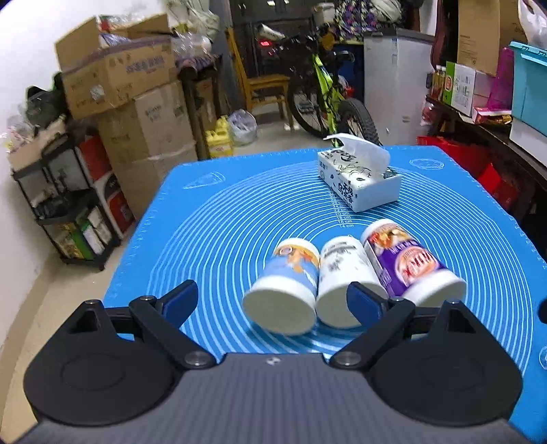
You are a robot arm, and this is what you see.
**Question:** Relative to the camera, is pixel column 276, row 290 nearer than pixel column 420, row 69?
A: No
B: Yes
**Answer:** B: Yes

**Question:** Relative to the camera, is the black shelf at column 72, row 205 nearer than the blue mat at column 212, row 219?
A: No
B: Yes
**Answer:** A: No

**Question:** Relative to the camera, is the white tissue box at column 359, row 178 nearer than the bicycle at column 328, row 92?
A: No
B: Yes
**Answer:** B: Yes

